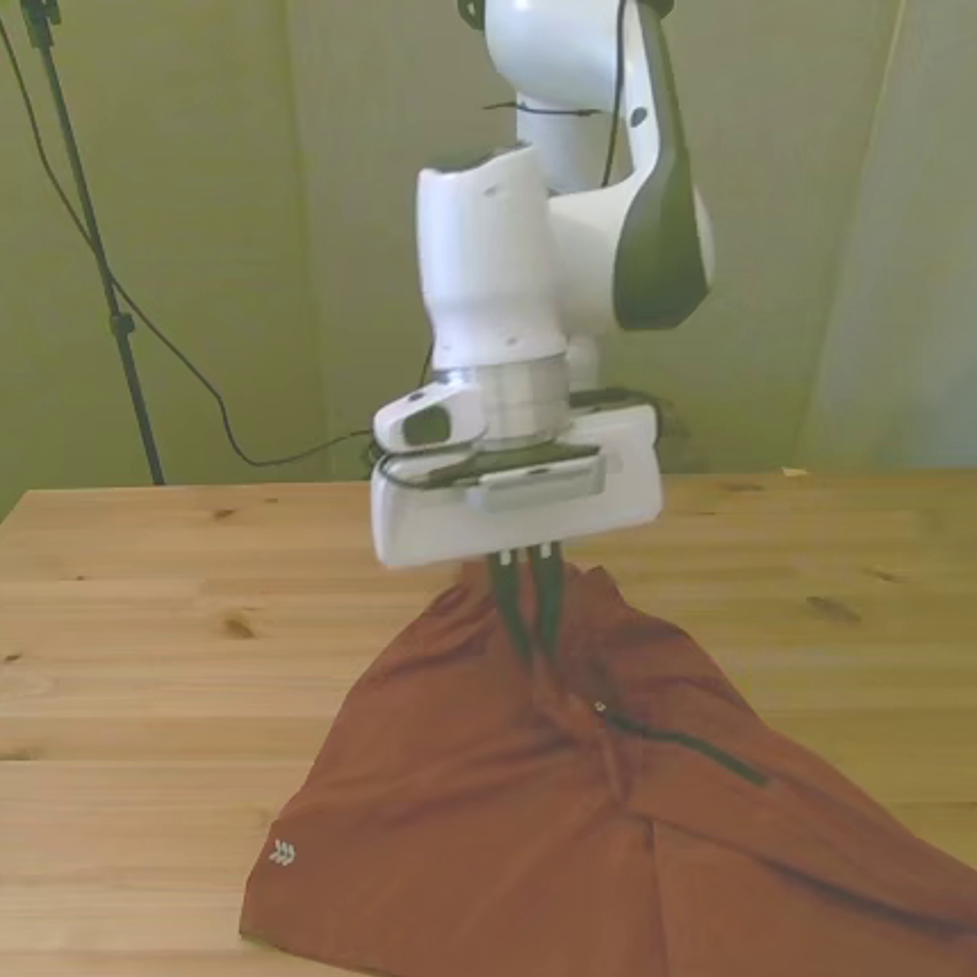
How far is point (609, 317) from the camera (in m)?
0.607
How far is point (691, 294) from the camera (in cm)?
58.6
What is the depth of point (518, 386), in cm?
54.8
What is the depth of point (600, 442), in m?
0.594
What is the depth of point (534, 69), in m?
0.686
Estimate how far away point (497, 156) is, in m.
0.522
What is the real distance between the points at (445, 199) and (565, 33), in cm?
22.8
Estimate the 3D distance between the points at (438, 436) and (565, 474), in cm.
9.6
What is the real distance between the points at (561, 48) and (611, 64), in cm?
4.5
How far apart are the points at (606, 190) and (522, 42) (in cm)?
17.1
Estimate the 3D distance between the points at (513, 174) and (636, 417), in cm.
17.6
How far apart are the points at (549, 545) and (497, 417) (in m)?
0.108
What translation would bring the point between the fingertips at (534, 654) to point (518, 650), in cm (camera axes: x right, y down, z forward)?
-1.3, -0.5, -1.5
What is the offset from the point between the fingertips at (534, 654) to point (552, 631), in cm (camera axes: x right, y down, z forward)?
1.1, -1.8, -1.5
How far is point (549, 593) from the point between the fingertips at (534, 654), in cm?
5.2
